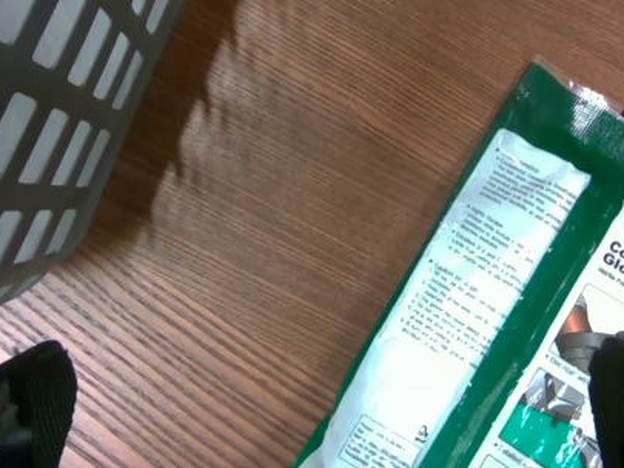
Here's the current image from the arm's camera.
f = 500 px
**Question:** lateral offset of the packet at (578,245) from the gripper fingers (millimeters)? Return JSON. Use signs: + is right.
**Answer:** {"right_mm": 120}

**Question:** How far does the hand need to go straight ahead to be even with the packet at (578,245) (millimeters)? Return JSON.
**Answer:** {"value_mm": 139}

